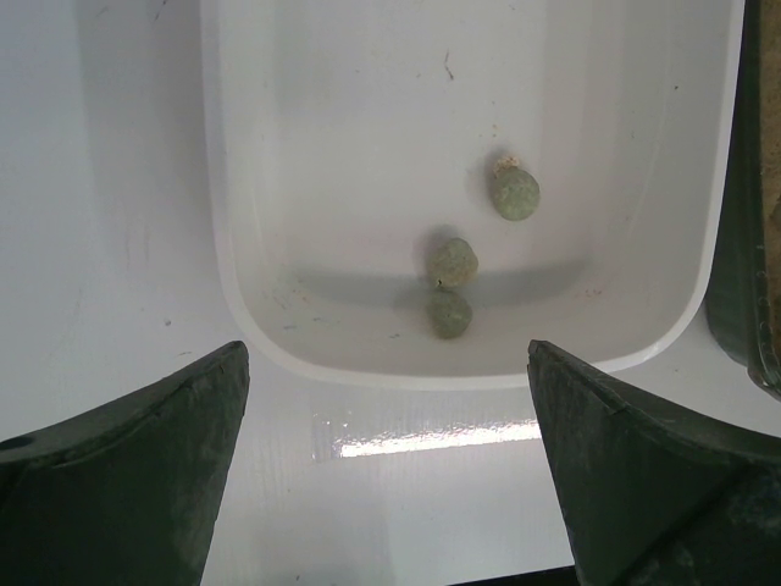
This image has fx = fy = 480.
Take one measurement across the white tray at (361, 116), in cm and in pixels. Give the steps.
Real span ≈ 27.5 cm
Edge pixels: (211, 194), (720, 194)
Apparent span = 720 − 211 = 509 px
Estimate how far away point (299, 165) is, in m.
0.298
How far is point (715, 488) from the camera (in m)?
0.064
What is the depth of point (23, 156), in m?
0.271
